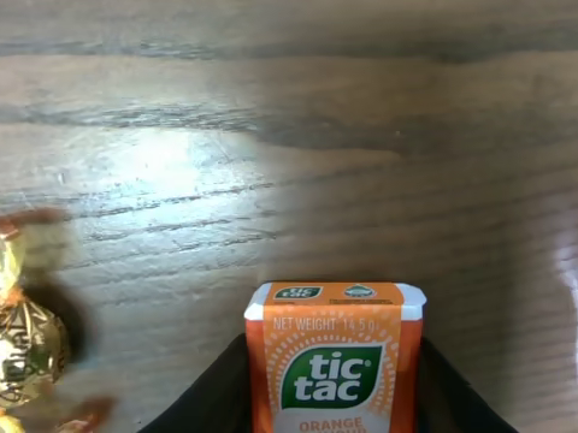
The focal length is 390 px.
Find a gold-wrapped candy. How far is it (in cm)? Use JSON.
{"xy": [9, 340], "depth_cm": 8.4}
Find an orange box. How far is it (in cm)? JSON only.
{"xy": [335, 331], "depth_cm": 7.9}
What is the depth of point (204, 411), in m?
0.065
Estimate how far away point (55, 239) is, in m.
0.088
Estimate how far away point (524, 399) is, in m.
0.106
